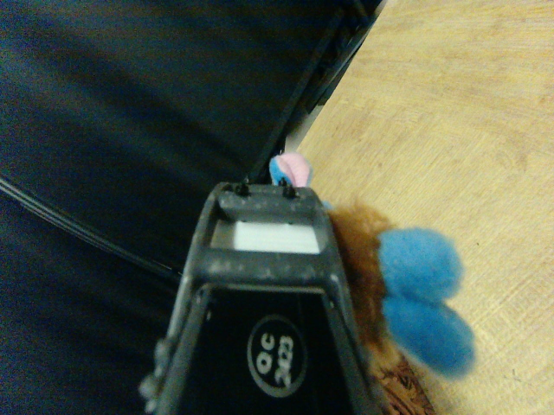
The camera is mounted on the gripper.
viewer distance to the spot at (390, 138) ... 0.369 metres
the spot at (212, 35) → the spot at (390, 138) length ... 0.475 metres
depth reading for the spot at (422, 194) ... 0.277 metres
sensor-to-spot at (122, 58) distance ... 0.546 metres
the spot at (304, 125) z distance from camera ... 0.726 metres
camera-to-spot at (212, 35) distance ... 0.585 metres
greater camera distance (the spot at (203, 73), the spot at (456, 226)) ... The spot at (203, 73)
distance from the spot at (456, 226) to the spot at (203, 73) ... 0.585 metres
